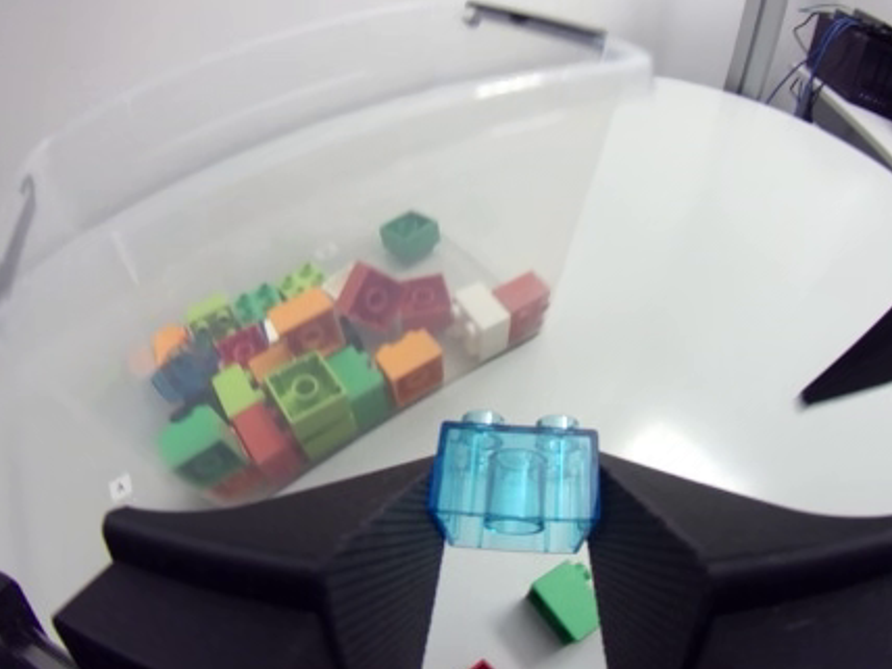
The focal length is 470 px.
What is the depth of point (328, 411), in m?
0.207
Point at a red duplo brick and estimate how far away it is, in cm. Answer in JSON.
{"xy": [526, 296], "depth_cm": 25.7}
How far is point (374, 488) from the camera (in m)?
0.073
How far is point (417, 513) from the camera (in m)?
0.078
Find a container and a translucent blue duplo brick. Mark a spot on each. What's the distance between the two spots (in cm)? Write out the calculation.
Container: at (271, 251), depth ≈ 12.0 cm
Translucent blue duplo brick: at (513, 499), depth ≈ 8.1 cm
Difference in the image plane ≈ 8.7 cm
Depth difference = 12.0 - 8.1 = 3.9 cm
Straight-line distance = sqrt(difference in the image plane^2 + depth difference^2) = sqrt(8.7^2 + 3.9^2) = 9.5 cm
